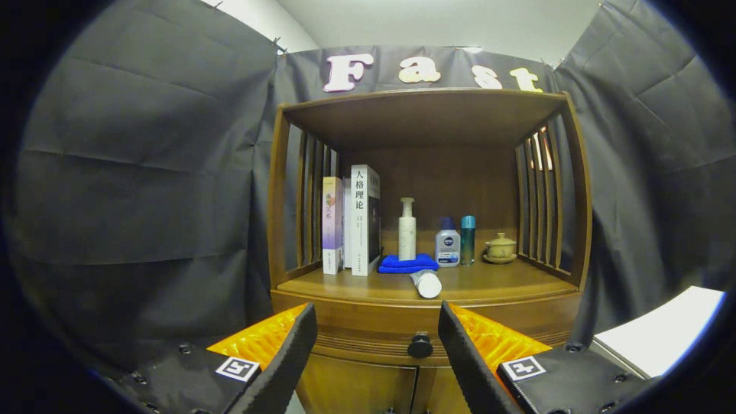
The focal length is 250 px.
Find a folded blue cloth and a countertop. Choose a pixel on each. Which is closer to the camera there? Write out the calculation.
Folded blue cloth: at (407, 264), depth ≈ 53.9 cm
Countertop: at (499, 278), depth ≈ 43.7 cm
Compare the depths: 43.7 < 53.9
Closer: countertop
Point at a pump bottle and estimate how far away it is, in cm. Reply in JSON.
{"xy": [407, 229], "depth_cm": 60.7}
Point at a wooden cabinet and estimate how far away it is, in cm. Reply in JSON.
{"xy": [347, 389], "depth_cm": 34.9}
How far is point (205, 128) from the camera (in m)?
0.775
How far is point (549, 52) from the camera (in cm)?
120.1
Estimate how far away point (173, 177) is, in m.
0.642
